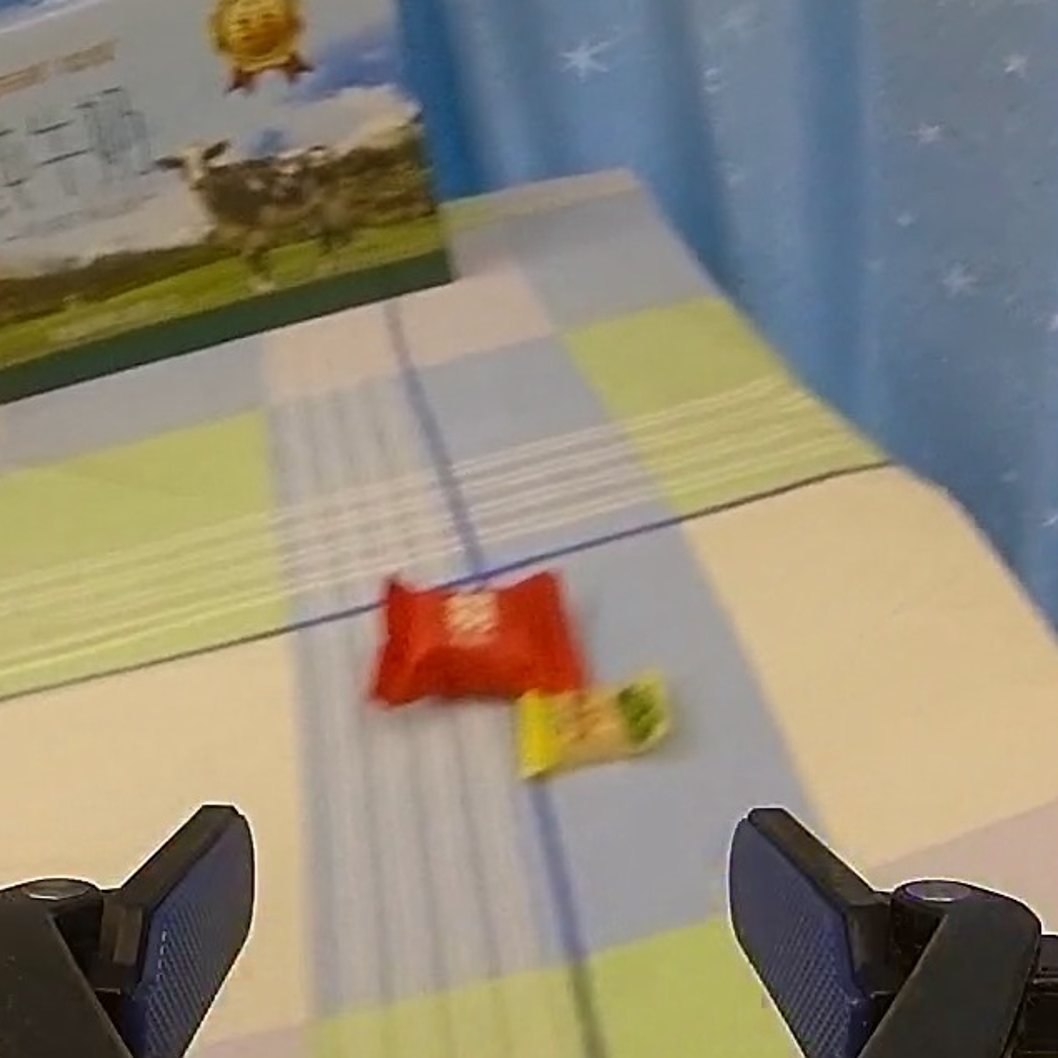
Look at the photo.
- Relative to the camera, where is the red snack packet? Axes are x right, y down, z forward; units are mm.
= [-3, 33, 404]
